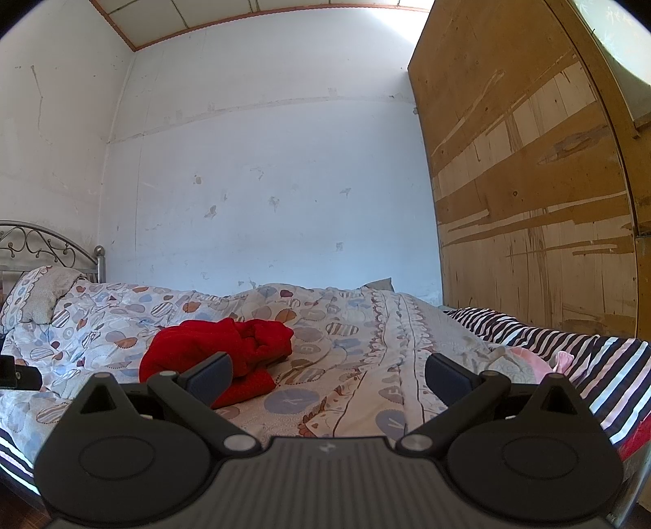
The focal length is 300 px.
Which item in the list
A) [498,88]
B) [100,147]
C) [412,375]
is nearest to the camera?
[412,375]

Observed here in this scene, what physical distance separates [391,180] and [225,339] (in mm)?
1677

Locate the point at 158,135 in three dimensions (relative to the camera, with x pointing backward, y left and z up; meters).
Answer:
(-1.783, 1.250, 1.084)

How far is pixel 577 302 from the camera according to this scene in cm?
65.1

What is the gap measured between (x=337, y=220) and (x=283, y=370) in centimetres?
142.5

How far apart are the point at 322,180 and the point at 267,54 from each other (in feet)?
3.887

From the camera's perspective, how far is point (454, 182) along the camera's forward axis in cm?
145.0

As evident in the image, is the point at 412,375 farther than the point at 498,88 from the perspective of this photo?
No

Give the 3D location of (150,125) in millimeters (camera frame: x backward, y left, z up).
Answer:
(-1781, 1357, 1201)

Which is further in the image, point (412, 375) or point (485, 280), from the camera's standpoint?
point (485, 280)

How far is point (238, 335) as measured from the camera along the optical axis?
397mm

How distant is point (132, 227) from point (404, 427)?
2.181 metres

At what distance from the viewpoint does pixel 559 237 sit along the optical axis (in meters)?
0.720

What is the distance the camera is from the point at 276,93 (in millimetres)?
1792

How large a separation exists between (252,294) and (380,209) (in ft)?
3.718

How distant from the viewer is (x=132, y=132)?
5.838 feet

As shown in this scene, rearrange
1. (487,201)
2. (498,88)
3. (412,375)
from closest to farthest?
(412,375), (498,88), (487,201)

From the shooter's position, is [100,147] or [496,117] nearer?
[496,117]

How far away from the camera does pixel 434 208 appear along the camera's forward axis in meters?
1.794

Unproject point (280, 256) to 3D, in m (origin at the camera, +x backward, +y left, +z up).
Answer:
(-1.800, 0.288, 0.158)

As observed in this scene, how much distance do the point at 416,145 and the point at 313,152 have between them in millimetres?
683

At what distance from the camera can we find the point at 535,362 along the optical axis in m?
0.388

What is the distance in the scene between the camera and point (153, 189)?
178.6cm
